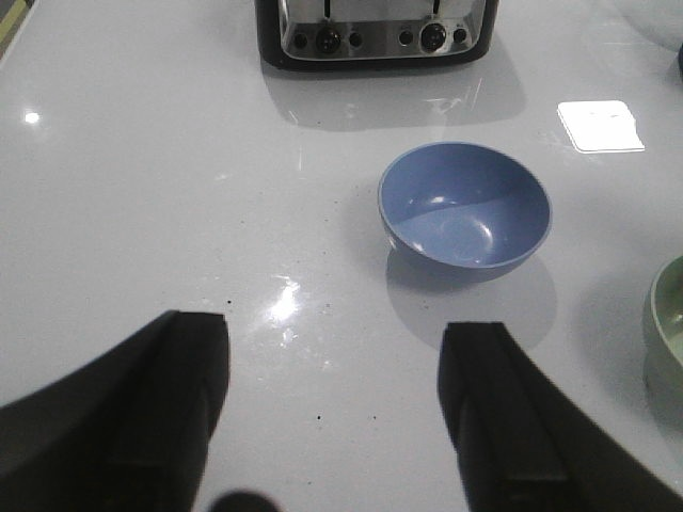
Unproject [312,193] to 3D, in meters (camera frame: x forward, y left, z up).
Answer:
(0.490, 0.028, 0.036)

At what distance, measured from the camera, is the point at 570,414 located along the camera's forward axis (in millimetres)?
83

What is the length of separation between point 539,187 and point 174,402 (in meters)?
0.387

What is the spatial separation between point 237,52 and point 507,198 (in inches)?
14.86

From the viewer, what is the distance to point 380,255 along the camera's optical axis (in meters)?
0.444

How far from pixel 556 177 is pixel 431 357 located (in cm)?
23.5

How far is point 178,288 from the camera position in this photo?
1.380 feet

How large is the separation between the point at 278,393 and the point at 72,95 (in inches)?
16.65

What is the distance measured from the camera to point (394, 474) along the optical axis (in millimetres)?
335

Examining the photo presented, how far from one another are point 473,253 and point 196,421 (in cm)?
37.9

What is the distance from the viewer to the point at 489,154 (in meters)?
0.451

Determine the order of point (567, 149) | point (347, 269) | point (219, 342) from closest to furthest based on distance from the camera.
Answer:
point (219, 342) < point (347, 269) < point (567, 149)

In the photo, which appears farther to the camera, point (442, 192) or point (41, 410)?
point (442, 192)

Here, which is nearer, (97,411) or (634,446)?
(97,411)

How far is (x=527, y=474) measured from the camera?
72mm

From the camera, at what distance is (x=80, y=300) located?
0.414 metres

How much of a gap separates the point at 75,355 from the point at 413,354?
0.809 ft

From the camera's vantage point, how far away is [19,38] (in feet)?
2.141

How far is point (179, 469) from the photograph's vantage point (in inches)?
3.11

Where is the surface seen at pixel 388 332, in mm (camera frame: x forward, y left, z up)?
(398, -35, -76)

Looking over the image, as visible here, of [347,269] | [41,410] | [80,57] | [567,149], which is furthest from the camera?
[80,57]

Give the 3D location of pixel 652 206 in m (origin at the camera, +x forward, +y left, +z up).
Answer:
(0.482, -0.283, 0.024)

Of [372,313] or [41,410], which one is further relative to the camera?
[372,313]
